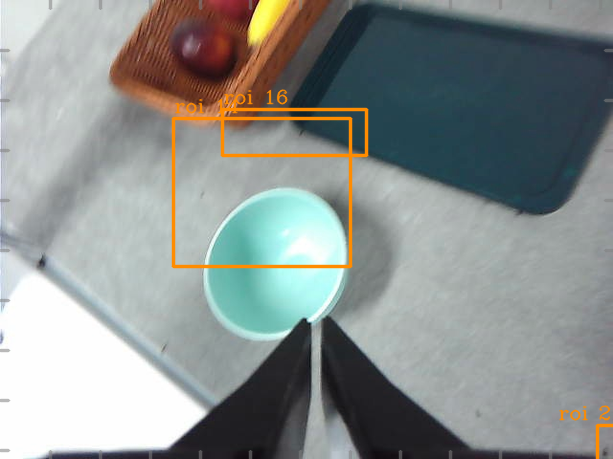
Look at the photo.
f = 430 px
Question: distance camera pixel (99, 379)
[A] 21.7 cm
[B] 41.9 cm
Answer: B

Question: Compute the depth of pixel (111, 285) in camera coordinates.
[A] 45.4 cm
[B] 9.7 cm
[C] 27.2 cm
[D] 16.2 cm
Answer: A

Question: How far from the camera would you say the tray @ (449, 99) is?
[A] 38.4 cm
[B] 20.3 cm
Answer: A

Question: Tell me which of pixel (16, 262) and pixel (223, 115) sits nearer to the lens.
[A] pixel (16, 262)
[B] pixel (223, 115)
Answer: B

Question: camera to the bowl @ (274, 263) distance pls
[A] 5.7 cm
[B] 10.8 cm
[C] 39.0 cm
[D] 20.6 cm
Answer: C

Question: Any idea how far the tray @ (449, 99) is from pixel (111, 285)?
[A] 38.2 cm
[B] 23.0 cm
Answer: A

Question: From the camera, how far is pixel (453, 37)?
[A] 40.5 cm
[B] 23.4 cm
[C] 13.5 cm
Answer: A

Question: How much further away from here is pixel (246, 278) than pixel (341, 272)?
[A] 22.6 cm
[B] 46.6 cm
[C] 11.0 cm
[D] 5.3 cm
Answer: D

